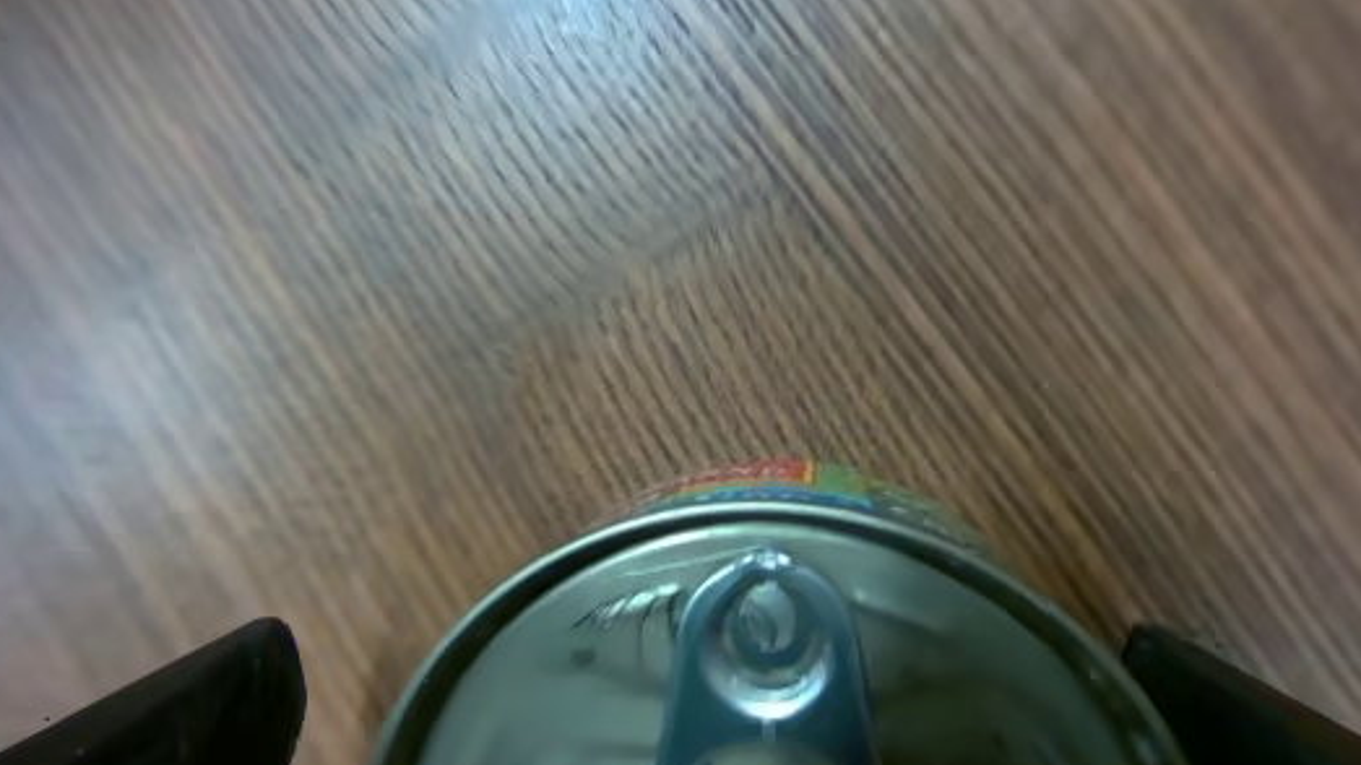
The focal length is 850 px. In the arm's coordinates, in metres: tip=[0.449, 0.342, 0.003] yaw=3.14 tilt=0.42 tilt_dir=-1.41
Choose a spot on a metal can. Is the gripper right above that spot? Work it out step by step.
Metal can: pixel (771, 657)
Where the gripper would land: (705, 664)
Error right in the image ≈ 0.008 m
Error up in the image ≈ 0.009 m
Image right, in the arm's axes = (cos(yaw), sin(yaw)) = (cos(3.14), sin(3.14)) = (-1.000, 0.002)
Image up, in the arm's axes = (-sin(yaw), cos(yaw)) = (-0.002, -1.000)
Move = error right × image right + error up × image up = 0.008 × (-1.000, 0.002) + 0.009 × (-0.002, -1.000) = (-0.008, -0.009) m
Target = tip + move = (0.449, 0.342) + (-0.008, -0.009) = (0.441, 0.333) m
Distance to move = √((-0.008)² + (-0.009)²) = 0.012 m
Lined up (within 0.02 m)? 0.012 < 0.02, so yes
